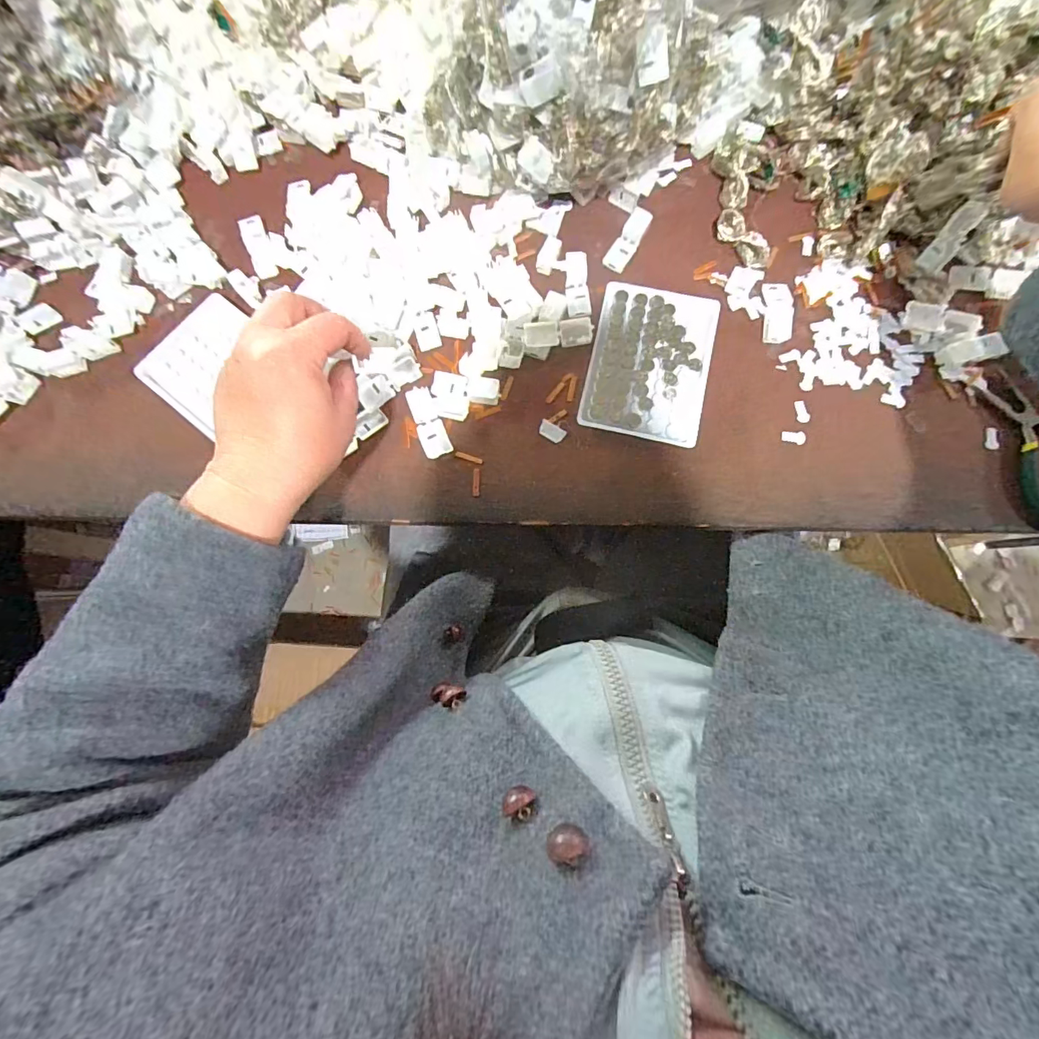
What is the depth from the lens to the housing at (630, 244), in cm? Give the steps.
Edges: (647, 210), (609, 270)
Real size parallel to the image plane: about 6.1 cm
Apparent size = sqrt((647 - 609)^2 + (270 - 210)^2) = 71 px
Focal length: about 470 px
Distance from the camera = focal length * real size / apparent size = 470 * 6.1 / 71 = 40.4 cm
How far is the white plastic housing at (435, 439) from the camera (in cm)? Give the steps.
Edges: (427, 421), (442, 457)
Real size parallel to the image plane: about 3.1 cm
Apparent size = sqrt((442 - 427)^2 + (457 - 421)^2) = 39 px
Distance from the camera = focal length * real size / apparent size = 470 * 3.1 / 39 = 37.4 cm
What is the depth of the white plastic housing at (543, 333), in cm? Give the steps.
Edges: (523, 334), (560, 334)
Real size parallel to the image plane: about 3.0 cm
Apparent size = 560 - 523 = 37 px
Distance from the camera = focal length * real size / apparent size = 470 * 3.0 / 37 = 38.1 cm
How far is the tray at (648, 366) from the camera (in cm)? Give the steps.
Edges: (661, 289), (634, 437)
Real size parallel to the image plane: about 12.1 cm
Apparent size = sqrt((661 - 634)^2 + (437 - 289)^2) = 150 px
Distance from the camera = focal length * real size / apparent size = 470 * 12.1 / 150 = 37.9 cm
